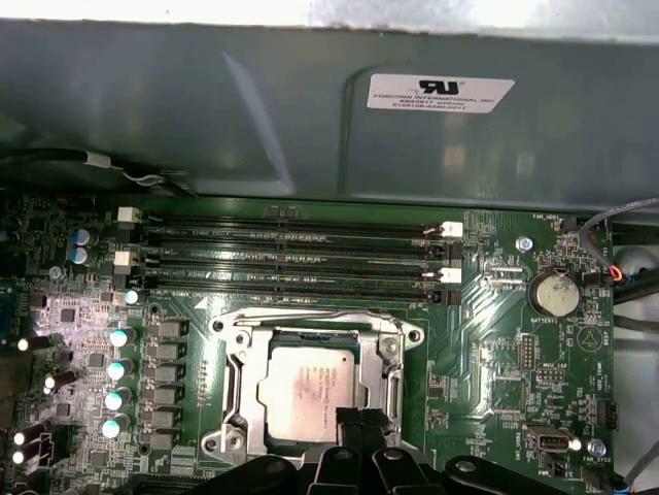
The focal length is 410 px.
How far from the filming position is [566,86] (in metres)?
0.084

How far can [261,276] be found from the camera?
197 mm

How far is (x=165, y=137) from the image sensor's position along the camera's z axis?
0.134 m

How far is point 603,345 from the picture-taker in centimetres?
19.4

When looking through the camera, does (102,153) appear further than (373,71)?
Yes

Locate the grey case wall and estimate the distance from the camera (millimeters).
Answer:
(310, 125), 113 millimeters

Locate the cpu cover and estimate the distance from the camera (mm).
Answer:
[239,355], 193 mm

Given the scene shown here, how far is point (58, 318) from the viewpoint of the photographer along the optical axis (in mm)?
198

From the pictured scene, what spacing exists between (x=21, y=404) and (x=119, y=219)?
0.104 meters

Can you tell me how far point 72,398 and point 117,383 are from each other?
2.3cm

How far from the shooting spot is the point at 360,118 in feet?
0.349

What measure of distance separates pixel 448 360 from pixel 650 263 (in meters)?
0.122

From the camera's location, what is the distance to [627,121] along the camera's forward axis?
9.8cm

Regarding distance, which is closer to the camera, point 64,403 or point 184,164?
point 184,164

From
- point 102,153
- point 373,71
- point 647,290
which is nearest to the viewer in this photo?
point 373,71

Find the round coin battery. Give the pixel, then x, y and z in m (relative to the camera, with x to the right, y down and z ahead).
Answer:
(556, 292), at (0.107, 0.018, 0.190)

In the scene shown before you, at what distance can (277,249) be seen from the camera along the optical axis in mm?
197

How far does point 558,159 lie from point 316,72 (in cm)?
9.0

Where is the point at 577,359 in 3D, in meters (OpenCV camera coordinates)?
(0.119, 0.051, 0.193)

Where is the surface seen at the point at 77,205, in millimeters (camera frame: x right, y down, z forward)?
(-124, -23, 199)
